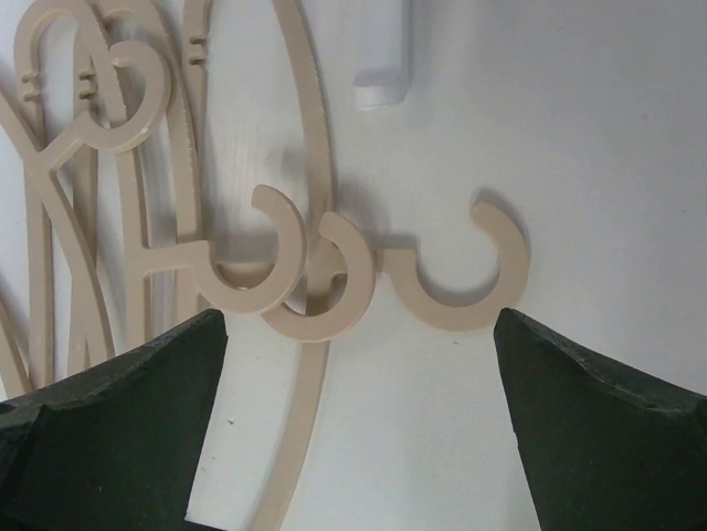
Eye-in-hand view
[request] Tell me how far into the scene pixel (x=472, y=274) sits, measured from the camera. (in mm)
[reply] It's 278 millimetres away.
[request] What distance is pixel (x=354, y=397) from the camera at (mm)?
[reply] About 292 millimetres from the camera.
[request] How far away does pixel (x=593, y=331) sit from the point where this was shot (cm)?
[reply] I'd say 26.0 centimetres.
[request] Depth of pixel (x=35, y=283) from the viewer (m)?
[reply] That's 0.353 metres.
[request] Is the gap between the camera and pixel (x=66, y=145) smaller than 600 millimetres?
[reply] yes
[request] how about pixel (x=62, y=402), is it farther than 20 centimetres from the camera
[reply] no
